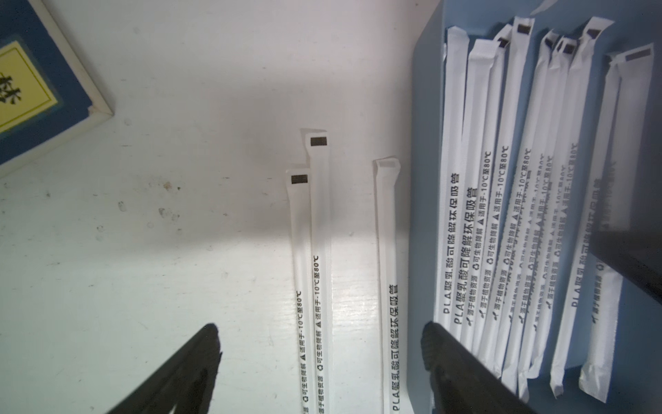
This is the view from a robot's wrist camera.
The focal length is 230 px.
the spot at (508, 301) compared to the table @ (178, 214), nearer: The table @ (178, 214).
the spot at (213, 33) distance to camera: 130 mm.
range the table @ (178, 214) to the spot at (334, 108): 111 mm.
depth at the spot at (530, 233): 163 mm.
